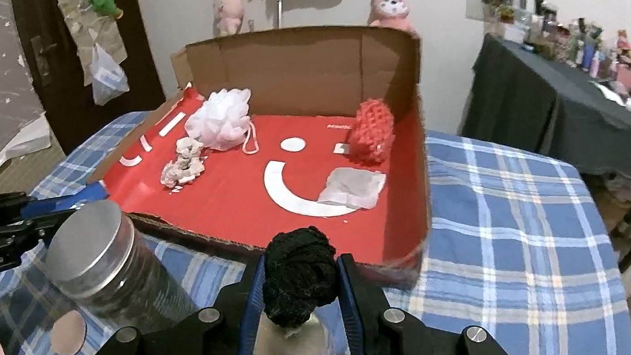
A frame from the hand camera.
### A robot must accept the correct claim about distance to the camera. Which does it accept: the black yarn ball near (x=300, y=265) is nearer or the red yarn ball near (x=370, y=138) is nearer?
The black yarn ball is nearer.

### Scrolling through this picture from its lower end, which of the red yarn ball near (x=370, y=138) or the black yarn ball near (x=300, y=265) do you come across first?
The black yarn ball.

